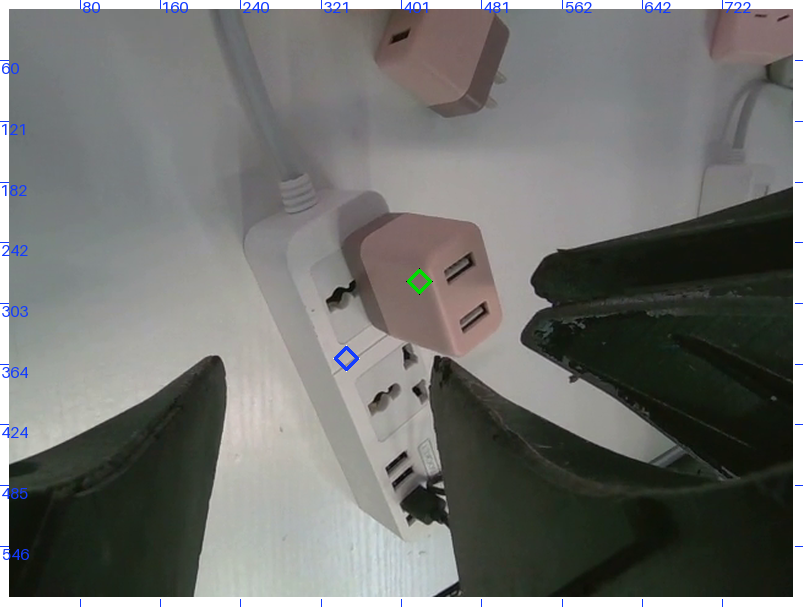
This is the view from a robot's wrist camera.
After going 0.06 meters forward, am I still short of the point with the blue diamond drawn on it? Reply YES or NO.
NO.

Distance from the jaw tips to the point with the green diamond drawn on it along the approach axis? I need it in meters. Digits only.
0.025

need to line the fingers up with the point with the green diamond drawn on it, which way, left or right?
right

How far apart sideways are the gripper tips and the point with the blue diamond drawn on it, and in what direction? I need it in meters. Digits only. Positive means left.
-0.007

